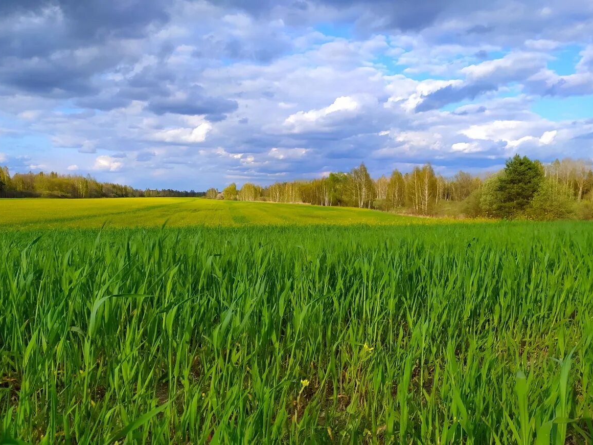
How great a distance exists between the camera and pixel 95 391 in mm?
1974

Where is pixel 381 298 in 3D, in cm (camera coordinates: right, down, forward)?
(65, 58, 287)

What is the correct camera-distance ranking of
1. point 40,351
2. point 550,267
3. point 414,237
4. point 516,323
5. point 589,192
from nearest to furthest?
point 40,351
point 516,323
point 550,267
point 414,237
point 589,192

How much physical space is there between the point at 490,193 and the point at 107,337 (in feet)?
152

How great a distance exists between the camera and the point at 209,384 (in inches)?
84.8

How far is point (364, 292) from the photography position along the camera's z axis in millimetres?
2758

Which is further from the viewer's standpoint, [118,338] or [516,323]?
[516,323]

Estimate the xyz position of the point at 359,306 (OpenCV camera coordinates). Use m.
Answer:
(0.47, 0.63, 2.81)

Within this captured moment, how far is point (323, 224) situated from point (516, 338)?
21113 millimetres

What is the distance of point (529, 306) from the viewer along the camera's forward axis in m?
3.01

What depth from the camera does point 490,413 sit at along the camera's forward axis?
4.96 feet

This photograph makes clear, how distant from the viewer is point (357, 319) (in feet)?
8.63

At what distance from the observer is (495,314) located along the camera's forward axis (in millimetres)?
2868

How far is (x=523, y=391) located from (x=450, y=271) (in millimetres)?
2199

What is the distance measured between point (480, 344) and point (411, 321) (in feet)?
1.58

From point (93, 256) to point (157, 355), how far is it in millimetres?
1301

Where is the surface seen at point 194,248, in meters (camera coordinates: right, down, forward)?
(-0.85, 0.22, 3.24)

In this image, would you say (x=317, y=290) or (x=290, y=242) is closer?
(x=317, y=290)

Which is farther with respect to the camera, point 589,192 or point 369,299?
point 589,192

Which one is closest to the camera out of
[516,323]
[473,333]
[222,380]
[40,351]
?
[222,380]

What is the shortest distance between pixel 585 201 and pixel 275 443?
61643 mm

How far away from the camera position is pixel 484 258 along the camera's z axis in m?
3.82

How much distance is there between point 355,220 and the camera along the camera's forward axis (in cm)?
3220
